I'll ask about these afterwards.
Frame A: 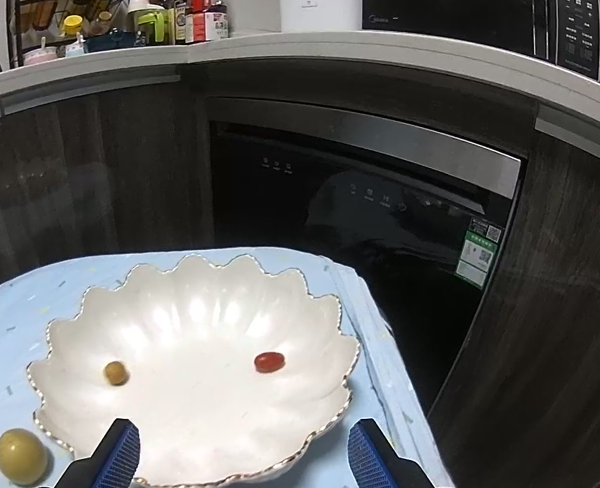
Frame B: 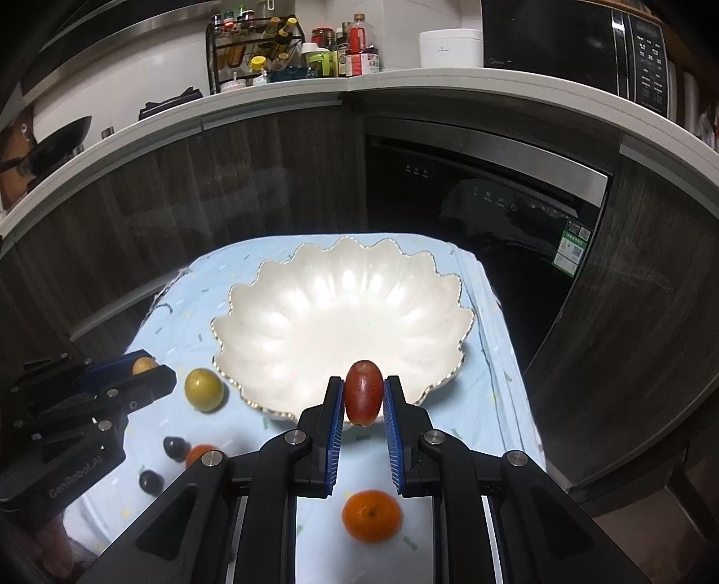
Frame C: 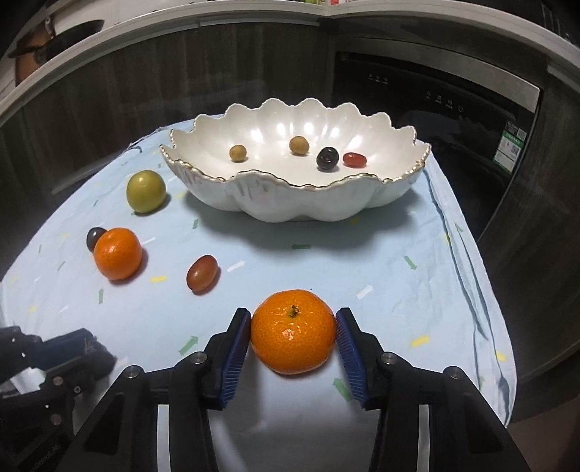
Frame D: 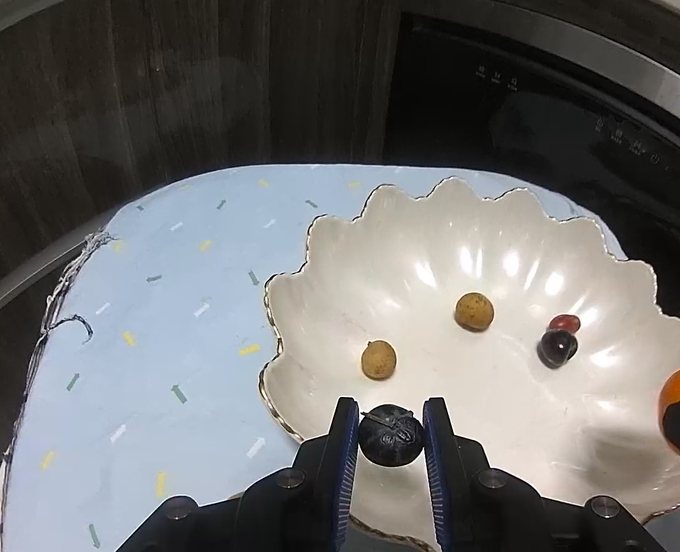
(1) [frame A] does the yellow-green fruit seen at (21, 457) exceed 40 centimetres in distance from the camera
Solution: No
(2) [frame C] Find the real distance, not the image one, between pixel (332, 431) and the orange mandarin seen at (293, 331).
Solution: Looks like 6.0 centimetres.
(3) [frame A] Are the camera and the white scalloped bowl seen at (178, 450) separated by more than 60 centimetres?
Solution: No
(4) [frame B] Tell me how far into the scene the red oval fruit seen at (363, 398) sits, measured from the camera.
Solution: Depth: 10.6 centimetres.
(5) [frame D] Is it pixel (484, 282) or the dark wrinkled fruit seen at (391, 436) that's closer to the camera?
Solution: It looks like the dark wrinkled fruit seen at (391, 436) is nearer.
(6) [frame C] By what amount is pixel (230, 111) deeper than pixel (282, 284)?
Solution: My estimate is 15.1 centimetres.
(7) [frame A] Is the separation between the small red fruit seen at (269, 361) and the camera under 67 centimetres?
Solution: Yes
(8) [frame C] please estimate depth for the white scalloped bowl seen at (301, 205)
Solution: It's about 15.5 centimetres away.
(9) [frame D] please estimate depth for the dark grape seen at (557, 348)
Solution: 22.1 centimetres, roughly.
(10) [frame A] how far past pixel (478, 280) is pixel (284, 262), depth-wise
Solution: It's 8.7 centimetres farther away.
